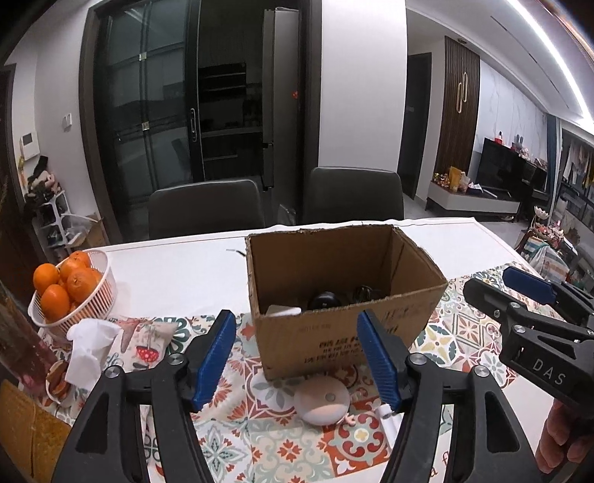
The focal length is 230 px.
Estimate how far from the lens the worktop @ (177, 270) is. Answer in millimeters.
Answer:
482 mm
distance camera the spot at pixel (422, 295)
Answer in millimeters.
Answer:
229 mm
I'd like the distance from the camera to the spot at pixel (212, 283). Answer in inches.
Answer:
17.8 in
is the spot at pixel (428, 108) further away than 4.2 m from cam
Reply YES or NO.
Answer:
NO
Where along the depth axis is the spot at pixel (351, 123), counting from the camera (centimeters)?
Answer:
129.0 cm
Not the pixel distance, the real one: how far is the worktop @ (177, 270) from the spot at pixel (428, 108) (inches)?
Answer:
123.3 in
